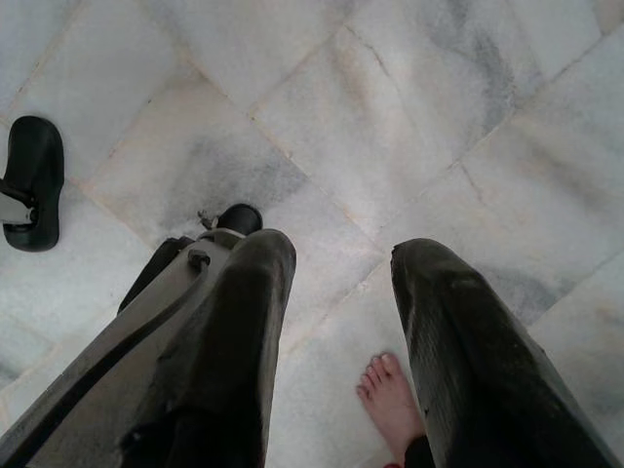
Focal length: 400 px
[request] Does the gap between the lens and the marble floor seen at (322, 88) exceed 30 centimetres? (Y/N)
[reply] Y.
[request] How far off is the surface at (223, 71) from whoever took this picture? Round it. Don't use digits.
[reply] Sixty centimetres.
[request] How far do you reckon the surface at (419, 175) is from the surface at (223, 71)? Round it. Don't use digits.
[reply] Thirty-six centimetres.
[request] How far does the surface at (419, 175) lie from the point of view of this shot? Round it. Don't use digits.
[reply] Sixty-six centimetres.
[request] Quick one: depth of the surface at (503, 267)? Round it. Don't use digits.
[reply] Seventy-one centimetres.
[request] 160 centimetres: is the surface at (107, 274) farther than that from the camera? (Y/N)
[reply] N.
